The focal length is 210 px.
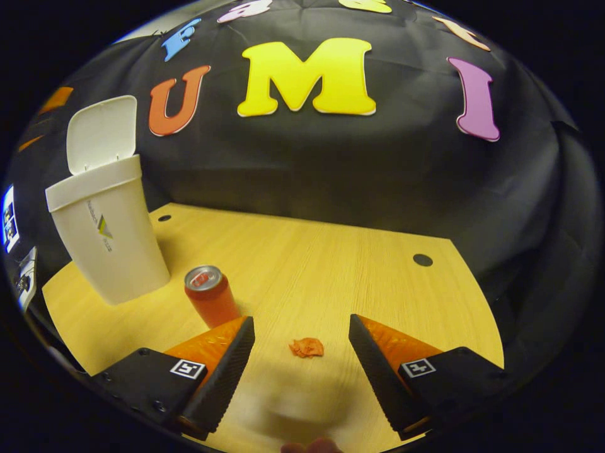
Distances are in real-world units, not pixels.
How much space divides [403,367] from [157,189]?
37.22 inches

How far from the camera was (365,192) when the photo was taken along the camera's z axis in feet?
1.69

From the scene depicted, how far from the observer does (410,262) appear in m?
0.45

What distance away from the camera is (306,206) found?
0.59 meters

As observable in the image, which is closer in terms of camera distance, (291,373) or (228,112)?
(291,373)

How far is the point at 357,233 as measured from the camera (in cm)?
57.3

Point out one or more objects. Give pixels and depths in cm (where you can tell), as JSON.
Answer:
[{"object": "counter", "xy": [339, 264], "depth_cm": 44.3}, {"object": "crumpled paper", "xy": [306, 346], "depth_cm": 24.6}, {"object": "pop can", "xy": [211, 296], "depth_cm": 21.5}, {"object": "bin", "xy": [109, 243]}]

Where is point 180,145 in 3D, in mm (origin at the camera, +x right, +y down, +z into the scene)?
(-411, -315, 540)

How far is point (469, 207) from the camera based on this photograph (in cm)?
43.7

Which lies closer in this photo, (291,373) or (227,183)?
(291,373)

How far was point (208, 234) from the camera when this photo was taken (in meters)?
0.54

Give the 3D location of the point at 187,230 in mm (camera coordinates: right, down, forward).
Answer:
(-356, 11, 552)

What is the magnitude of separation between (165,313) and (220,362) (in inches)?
11.84

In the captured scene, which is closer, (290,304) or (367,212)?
(290,304)

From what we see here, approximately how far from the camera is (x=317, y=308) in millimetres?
326

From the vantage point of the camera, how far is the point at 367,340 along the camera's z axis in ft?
0.33

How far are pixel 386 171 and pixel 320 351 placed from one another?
0.46 m

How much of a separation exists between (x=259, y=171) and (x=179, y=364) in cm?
55.0
